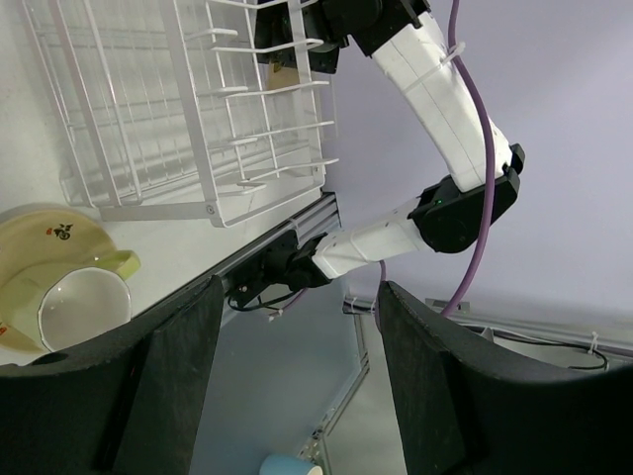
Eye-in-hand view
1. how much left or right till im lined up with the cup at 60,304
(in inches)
10.6 in left
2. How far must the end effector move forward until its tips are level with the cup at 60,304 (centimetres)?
12.3 cm
